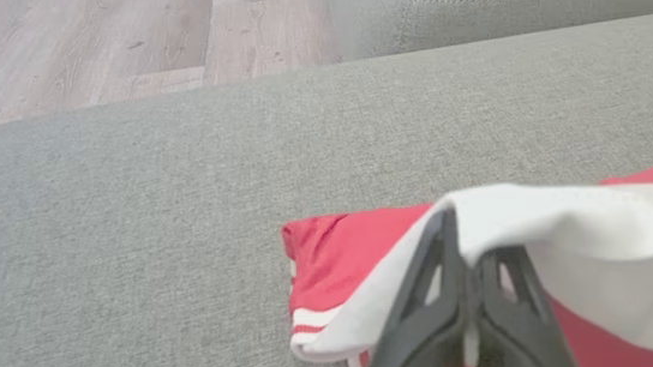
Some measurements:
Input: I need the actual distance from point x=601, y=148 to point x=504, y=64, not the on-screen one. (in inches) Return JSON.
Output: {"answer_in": 4.4}
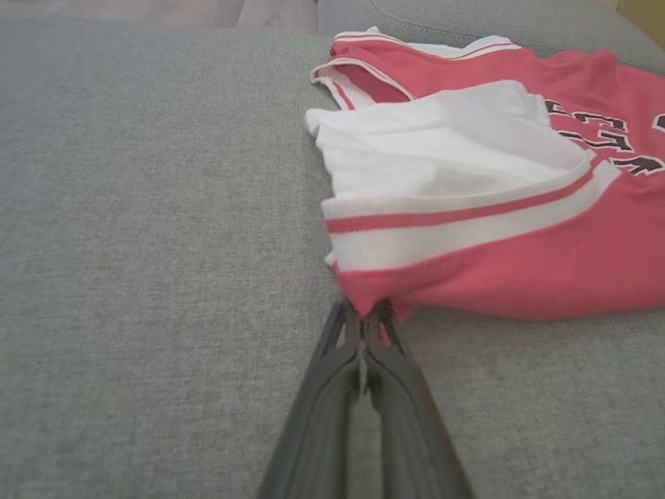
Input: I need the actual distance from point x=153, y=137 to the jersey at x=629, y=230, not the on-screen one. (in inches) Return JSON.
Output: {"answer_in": 8.3}
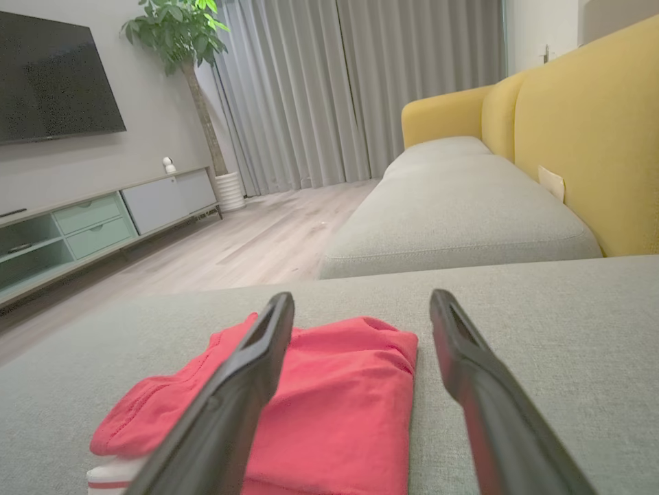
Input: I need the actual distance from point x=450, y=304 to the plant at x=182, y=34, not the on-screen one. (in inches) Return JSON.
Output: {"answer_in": 146.9}
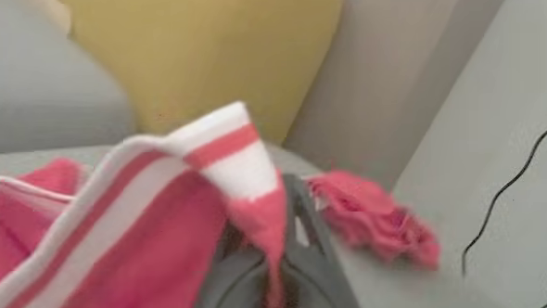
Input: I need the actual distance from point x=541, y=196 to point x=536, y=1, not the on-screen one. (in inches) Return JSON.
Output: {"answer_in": 13.6}
